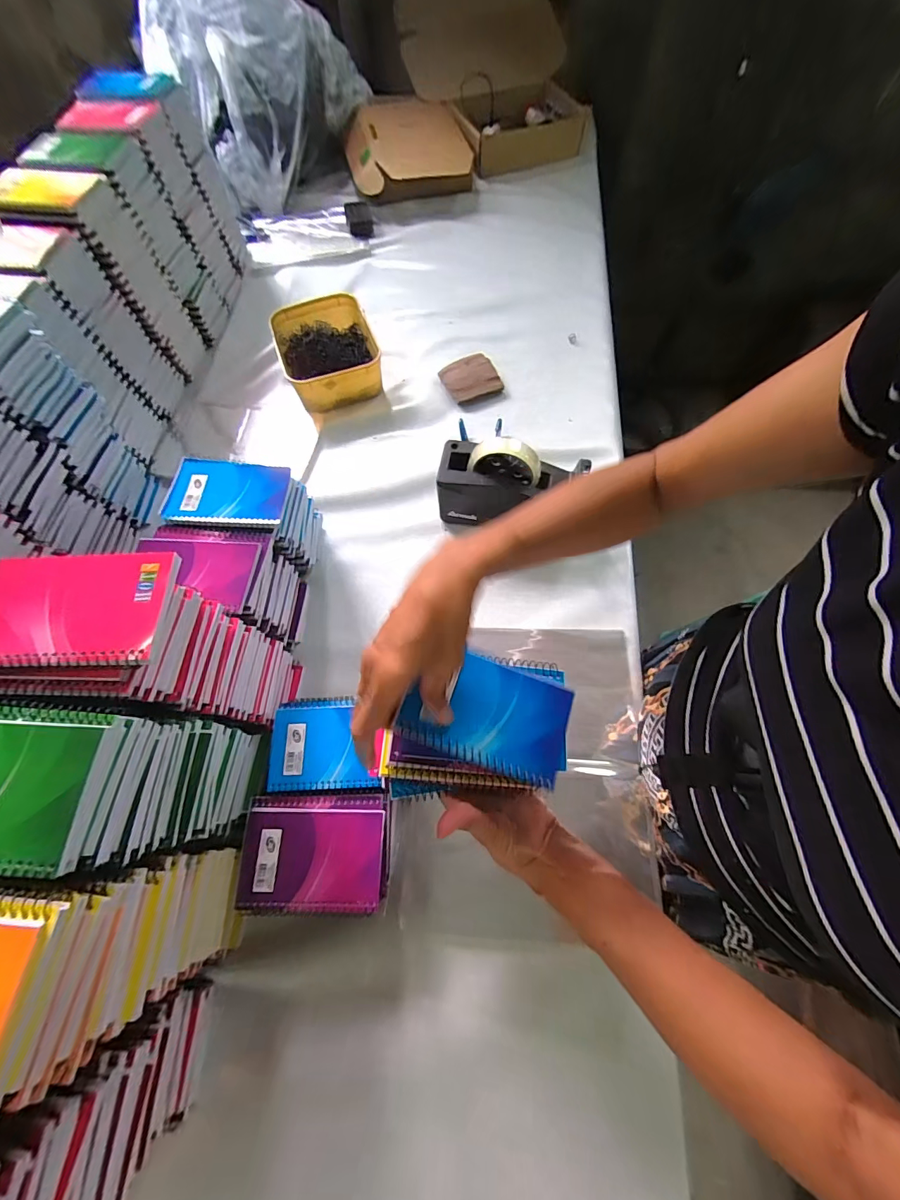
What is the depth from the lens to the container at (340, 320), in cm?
72.9
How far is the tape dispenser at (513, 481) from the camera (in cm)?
56.9
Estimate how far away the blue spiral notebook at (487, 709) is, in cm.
32.7
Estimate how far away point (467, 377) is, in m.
0.71
